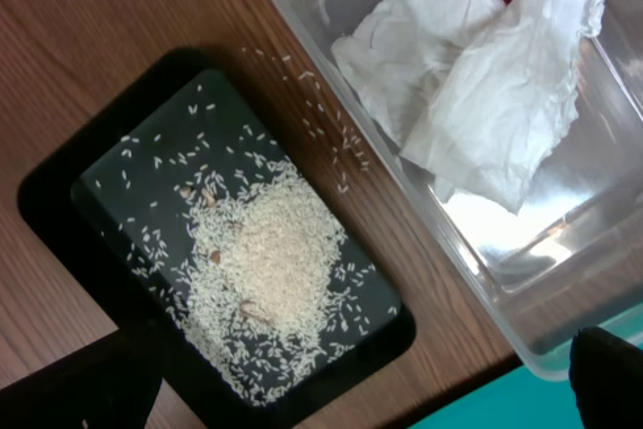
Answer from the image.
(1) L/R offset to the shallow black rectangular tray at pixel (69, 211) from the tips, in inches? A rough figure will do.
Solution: left: 10 in
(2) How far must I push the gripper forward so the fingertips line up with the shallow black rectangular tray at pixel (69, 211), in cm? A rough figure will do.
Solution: ~23 cm
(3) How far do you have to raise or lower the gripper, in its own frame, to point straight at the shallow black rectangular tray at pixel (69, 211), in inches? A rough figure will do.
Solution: down: 4 in
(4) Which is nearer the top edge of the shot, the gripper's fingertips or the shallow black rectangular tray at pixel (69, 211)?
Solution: the shallow black rectangular tray at pixel (69, 211)
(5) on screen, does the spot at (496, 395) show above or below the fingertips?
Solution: below
